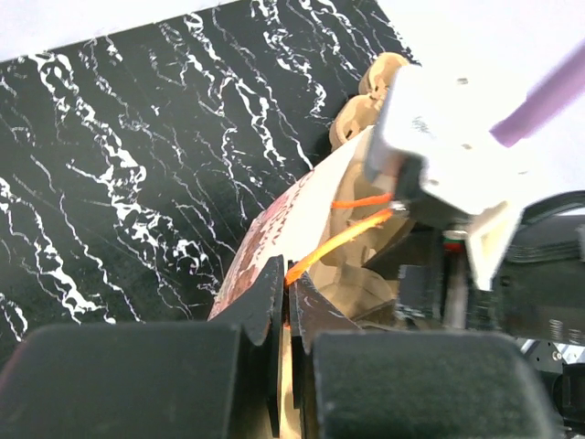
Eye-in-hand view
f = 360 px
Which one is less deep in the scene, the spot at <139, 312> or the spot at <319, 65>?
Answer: spot at <139, 312>
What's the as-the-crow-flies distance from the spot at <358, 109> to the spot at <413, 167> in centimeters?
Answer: 46.6
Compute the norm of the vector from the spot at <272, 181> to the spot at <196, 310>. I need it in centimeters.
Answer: 20.8
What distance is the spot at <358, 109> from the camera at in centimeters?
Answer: 53.7
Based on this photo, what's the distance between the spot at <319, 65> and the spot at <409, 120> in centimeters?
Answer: 55.9
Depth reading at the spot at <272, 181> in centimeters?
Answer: 52.1
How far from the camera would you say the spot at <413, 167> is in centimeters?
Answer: 10.2
